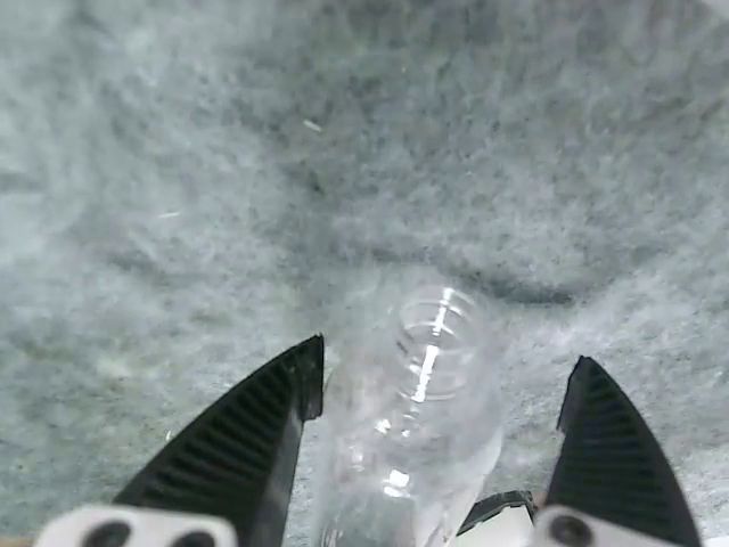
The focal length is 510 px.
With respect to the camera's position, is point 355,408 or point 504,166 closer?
point 504,166

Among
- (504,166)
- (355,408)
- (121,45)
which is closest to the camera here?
(121,45)

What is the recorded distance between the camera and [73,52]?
0.262ft

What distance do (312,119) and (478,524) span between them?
16.6 centimetres

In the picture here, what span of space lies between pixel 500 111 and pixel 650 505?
0.072 m

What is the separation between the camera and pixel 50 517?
0.160 metres

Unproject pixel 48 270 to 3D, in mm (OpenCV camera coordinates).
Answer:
(-66, -1, 104)

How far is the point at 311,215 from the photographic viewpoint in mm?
106

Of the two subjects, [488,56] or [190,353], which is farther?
[190,353]

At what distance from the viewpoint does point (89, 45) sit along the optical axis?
0.080 m

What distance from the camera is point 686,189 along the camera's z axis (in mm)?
119

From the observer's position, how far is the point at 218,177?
97 millimetres

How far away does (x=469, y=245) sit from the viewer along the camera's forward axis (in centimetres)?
11.8

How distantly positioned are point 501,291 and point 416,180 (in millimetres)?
41

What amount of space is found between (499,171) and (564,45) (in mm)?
26

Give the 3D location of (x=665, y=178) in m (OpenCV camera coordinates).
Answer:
(0.065, -0.022, 0.116)

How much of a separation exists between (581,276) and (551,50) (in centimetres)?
5.9

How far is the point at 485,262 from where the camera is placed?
12.2 cm

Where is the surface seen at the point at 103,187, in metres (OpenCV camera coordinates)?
(-0.050, -0.016, 0.094)

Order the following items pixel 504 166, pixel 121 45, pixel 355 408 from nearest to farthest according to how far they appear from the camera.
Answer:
pixel 121 45, pixel 504 166, pixel 355 408

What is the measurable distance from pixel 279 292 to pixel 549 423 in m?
0.107

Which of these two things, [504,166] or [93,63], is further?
[504,166]

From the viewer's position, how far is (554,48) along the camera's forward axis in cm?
9.3
